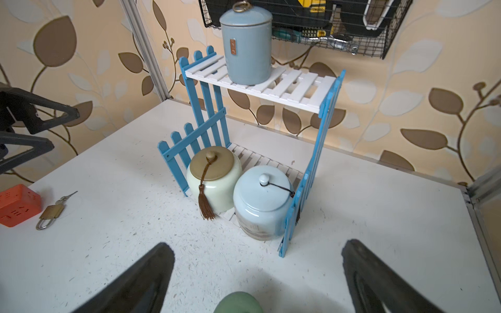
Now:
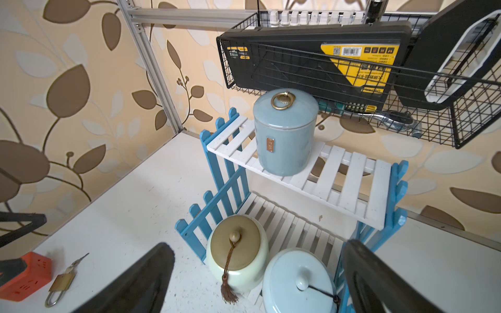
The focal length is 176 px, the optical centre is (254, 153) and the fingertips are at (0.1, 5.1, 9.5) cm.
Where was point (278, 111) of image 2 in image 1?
[238, 13]
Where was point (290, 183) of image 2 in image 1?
[252, 89]
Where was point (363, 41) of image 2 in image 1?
out of view
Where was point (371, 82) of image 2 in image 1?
[315, 1]
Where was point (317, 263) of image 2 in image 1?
[280, 172]
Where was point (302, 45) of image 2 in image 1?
out of view
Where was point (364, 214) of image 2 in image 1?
[306, 102]
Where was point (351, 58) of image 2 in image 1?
out of view
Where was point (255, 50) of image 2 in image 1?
out of view
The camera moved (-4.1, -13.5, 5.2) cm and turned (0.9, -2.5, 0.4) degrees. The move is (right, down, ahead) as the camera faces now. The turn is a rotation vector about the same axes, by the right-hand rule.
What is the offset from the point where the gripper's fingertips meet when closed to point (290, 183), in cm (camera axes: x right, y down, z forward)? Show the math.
In image 1: (252, 89)
Lens distortion: small, but non-square pixels can throw off triangulation
Depth ≈ 24.7 cm
Right of the camera ≈ 5.0 cm
Down from the camera ≈ 4.0 cm
From the fingertips = (right, down, depth) - fingertips = (5.0, 4.0, 24.7) - (0.1, 5.1, 9.5) = (4.9, -1.1, 15.2) cm
Would the fingertips close on that exact spot? no
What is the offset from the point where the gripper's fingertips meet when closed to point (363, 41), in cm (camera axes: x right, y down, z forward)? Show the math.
In image 1: out of view, so can't triangulate
Depth ≈ 19.4 cm
Right of the camera ≈ 12.0 cm
Down from the camera ≈ -11.5 cm
From the fingertips = (right, down, depth) - fingertips = (12.0, -11.5, 19.4) - (0.1, 5.1, 9.5) = (11.9, -16.6, 9.9) cm
Would the fingertips close on that exact spot? no
